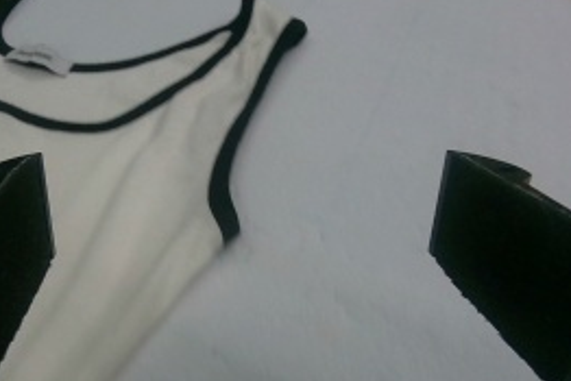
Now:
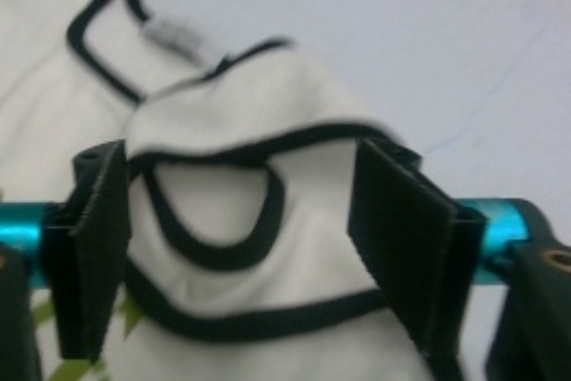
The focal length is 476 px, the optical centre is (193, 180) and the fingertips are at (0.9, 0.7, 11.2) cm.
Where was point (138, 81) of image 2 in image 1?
[7, 96]
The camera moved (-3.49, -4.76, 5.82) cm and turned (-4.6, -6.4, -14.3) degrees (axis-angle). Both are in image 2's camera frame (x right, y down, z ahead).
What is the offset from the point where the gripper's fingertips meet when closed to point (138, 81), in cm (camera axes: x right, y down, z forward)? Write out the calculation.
Match in image 1: (7, 96)
Lens distortion: small
Without the rotation = (7, 96) rotated by (4.6, 6.4, 14.3) degrees = (93, 23)
Disparity in y = 23 − 81 = -58 px
Pixels from centre = 23 − 180 = -157 px
Depth = (focal length × move down − pixels from centre × move ahead) ÷ disparity = (476 × (-4.76) − (-157) × 5.82) ÷ (-58) = (-2265.76 − (-913.74)) ÷ (-58) = -1352.02 ÷ (-58) = 23.3 cm
Right of the camera = (x − centre x) × depth ÷ focal length = (138 − 193) × 23.3 ÷ 476 = -2.7 cm
Down from the camera = (y − centre y) × depth ÷ focal length = (81 − 180) × 23.3 ÷ 476 = -4.8 cm
From the fingertips = (right, down, depth) − fingertips = (-2.7, -4.8, 23.3) − (0.9, 0.7, 11.2) = (-3.6, -5.5, 12.1) cm
Would the fingertips close on that exact spot? no
